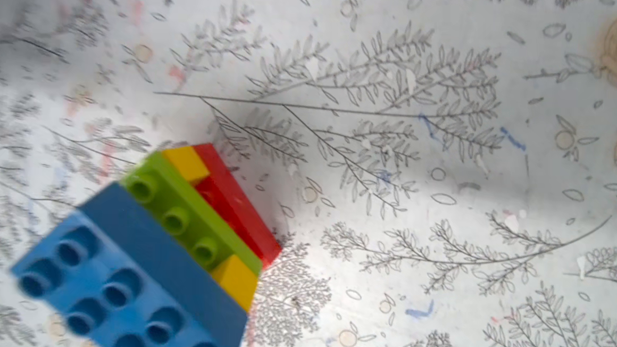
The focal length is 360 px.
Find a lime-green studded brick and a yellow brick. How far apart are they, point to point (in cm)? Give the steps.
Lime-green studded brick: pixel (157, 186), depth: about 13.4 cm
Yellow brick: pixel (231, 274), depth: about 13.7 cm
Gap across the image: about 4.2 cm
Depth gap = 13.7 - 13.4 = 0.3 cm
Distance = sqrt(gap across the image^2 + depth gap^2) = sqrt(4.2^2 + 0.3^2) = 4.2 cm
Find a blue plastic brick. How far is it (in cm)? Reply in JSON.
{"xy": [111, 270], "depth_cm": 10.2}
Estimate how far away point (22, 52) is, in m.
0.19
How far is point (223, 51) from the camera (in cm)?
17.4
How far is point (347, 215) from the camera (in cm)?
17.6
